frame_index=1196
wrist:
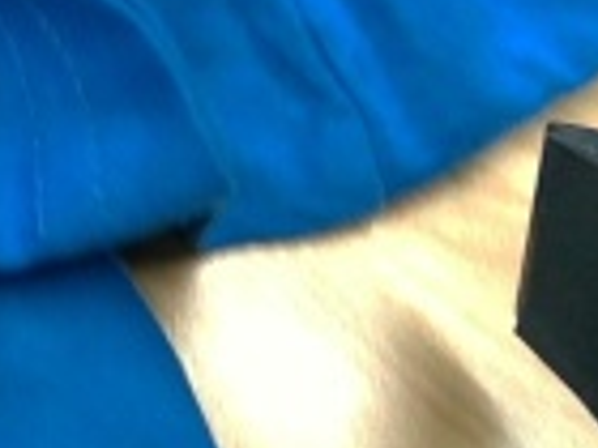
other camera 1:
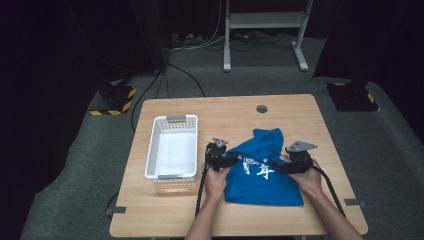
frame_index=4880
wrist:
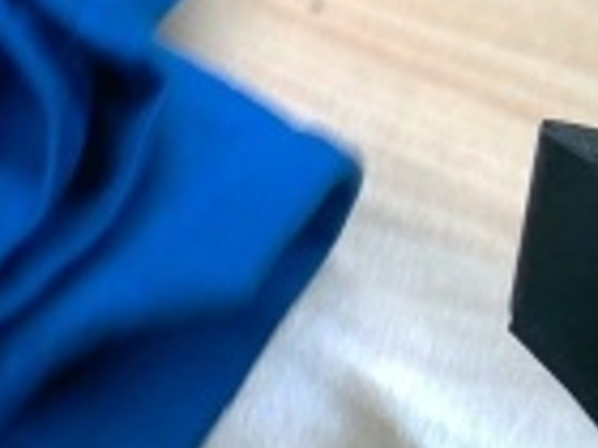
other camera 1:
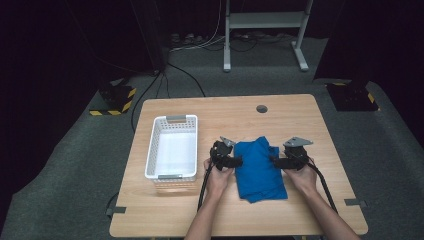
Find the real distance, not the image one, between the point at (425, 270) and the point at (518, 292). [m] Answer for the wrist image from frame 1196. 0.01 m
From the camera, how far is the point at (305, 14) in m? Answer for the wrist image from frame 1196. 0.11 m
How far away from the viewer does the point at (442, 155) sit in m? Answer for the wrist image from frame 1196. 0.11 m
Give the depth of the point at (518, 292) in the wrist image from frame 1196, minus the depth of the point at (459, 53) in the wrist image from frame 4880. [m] -0.04 m
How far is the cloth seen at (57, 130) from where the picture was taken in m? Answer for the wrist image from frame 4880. 0.11 m
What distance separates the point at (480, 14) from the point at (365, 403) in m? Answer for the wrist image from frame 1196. 0.05 m
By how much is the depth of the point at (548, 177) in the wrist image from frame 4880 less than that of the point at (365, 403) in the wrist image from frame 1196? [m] 0.02 m
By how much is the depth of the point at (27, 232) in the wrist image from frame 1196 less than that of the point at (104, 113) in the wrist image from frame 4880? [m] 0.03 m
